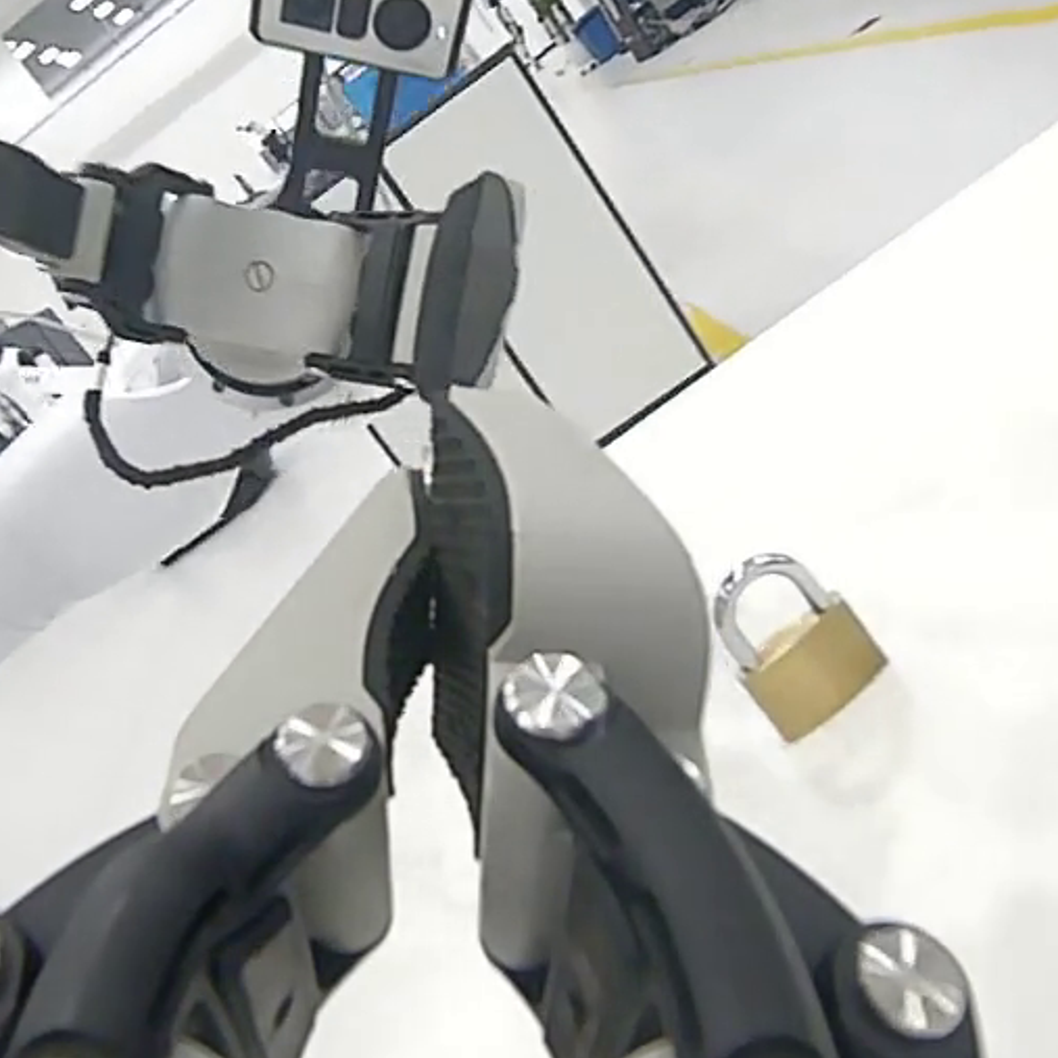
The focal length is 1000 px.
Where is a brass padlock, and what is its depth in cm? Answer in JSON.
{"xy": [802, 647], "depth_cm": 33.6}
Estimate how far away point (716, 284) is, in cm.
311.8
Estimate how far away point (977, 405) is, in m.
0.426
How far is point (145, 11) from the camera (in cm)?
637.4
